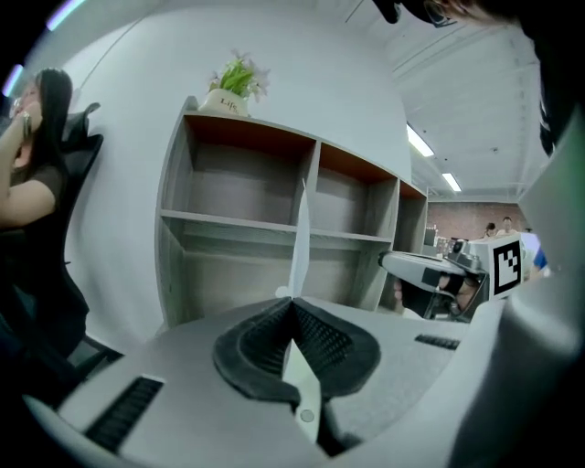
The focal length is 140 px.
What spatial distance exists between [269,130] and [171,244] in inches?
13.48

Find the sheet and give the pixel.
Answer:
(299, 232)

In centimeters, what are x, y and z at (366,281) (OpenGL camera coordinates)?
(28.1, -18.9, -47.2)

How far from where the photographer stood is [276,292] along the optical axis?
17.02 inches

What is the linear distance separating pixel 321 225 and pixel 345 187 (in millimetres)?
170

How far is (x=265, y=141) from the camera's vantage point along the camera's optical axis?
309 millimetres

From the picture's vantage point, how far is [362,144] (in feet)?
1.570

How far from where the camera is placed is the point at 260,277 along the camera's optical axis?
412mm

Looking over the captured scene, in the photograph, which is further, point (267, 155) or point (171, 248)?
point (267, 155)

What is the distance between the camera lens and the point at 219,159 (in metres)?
0.338

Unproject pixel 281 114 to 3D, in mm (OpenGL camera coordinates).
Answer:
(-34, 390, -374)

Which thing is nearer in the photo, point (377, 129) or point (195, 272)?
point (195, 272)

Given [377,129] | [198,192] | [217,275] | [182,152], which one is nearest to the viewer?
[182,152]

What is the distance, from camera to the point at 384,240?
378 mm

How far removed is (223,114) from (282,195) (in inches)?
10.12

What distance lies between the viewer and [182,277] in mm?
323

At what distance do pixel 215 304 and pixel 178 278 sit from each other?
14.5 centimetres

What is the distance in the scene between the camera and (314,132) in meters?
0.413
